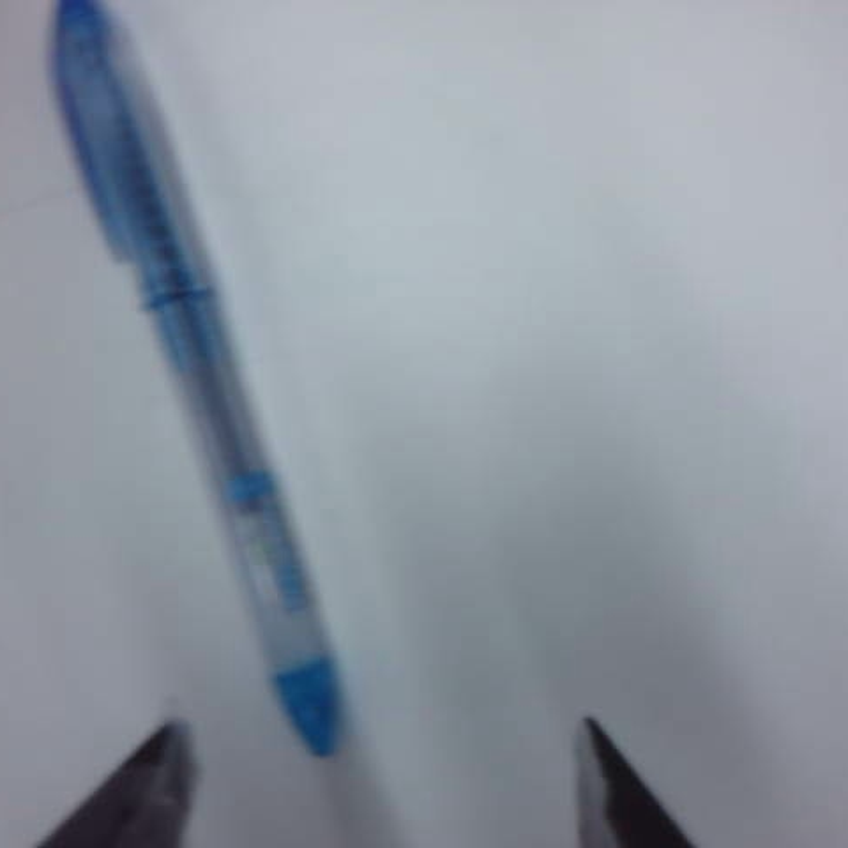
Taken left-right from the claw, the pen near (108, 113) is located 6 centimeters left.
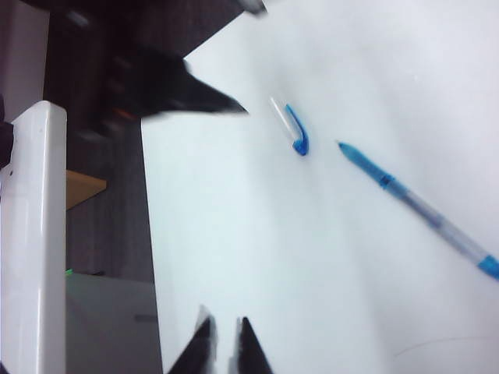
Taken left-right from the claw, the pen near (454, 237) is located 13 centimeters right.
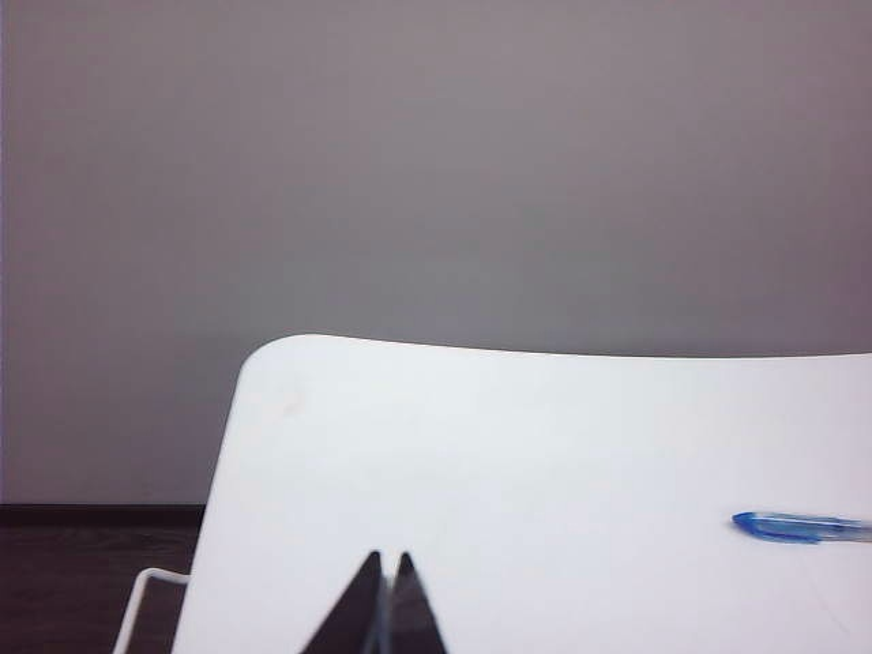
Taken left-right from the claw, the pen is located 21 centimeters right.
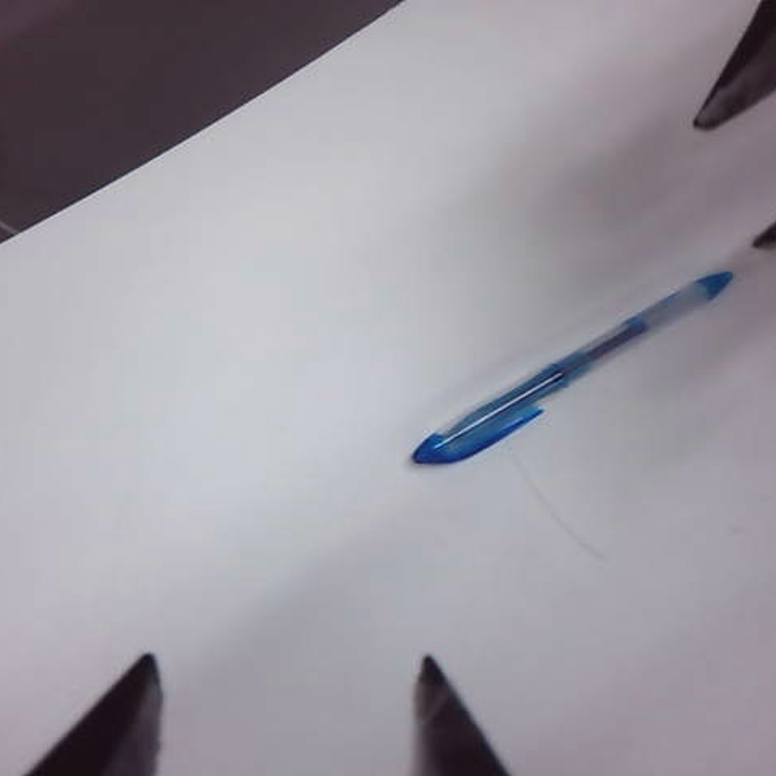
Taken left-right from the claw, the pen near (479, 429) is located 5 centimeters right.
